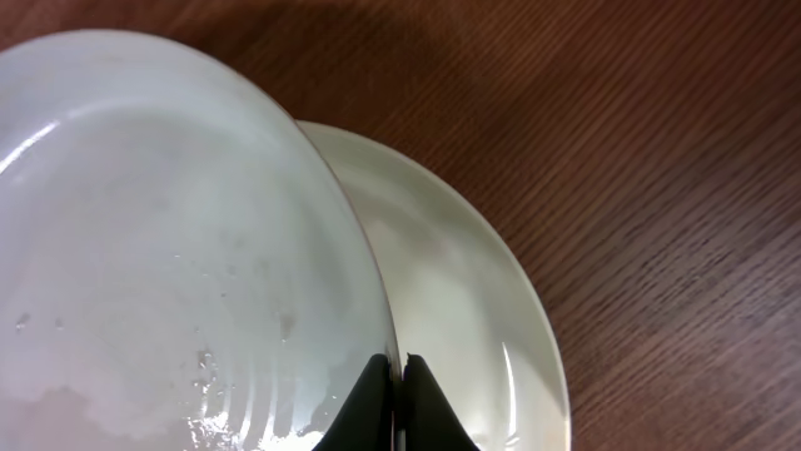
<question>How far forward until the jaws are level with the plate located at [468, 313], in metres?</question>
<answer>approx. 0.045 m</answer>
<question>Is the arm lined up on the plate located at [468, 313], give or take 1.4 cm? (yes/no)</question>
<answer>no</answer>
